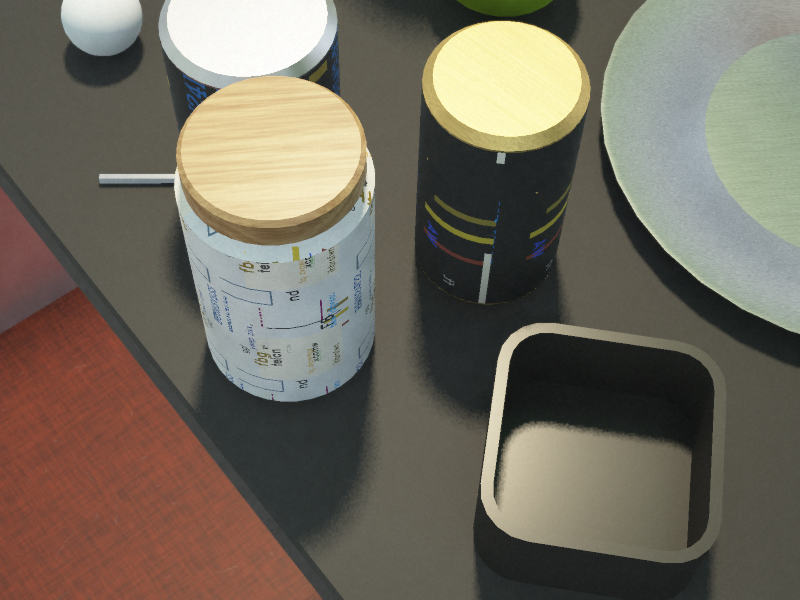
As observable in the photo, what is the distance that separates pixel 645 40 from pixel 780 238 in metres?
0.12

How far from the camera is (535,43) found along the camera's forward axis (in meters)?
0.53

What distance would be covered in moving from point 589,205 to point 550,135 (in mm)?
135

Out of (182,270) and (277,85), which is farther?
(182,270)

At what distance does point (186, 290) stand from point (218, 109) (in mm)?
141

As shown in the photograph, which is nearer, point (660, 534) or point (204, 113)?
point (204, 113)

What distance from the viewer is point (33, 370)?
1515 mm

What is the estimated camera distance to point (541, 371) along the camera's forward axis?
0.58m

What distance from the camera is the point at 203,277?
511 mm

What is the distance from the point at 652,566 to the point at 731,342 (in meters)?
0.14

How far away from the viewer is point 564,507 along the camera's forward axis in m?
0.55

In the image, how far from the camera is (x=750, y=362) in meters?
0.59

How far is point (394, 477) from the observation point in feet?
1.85

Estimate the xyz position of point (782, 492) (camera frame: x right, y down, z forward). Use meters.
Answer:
(0.162, 0.081, 0.562)

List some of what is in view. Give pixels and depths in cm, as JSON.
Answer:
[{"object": "tray", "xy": [601, 462], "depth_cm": 56.5}]

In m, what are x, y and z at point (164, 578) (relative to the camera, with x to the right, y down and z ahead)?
(-0.246, 0.291, 1.393)

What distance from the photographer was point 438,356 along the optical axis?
593mm

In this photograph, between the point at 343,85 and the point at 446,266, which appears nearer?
the point at 446,266
